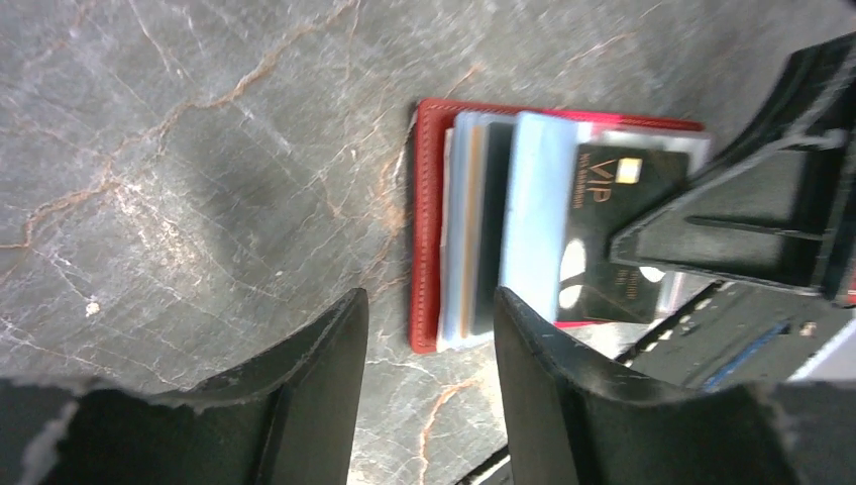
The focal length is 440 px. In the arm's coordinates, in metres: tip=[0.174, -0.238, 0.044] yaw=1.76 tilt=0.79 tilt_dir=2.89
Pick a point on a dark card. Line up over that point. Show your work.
Dark card: at (628, 179)
Going straight down, the gripper lands at: (397, 276)
Error right in the picture ~ 0.108 m
Error up in the picture ~ 0.037 m
Picture right, in the arm's axes = (cos(yaw), sin(yaw)) = (cos(1.76), sin(1.76)) = (-0.188, 0.982)
Picture up, in the arm's axes = (-sin(yaw), cos(yaw)) = (-0.982, -0.188)
Move = error right * picture right + error up * picture up = 0.108 * (-0.188, 0.982) + 0.037 * (-0.982, -0.188) = (-0.057, 0.099) m
Target = tip + move = (0.174, -0.238) + (-0.057, 0.099) = (0.117, -0.139) m
Distance to move = sqrt((-0.057)**2 + 0.099**2) = 0.114 m
Already lined up (within 0.02 m)? 0.114 >= 0.02, so no
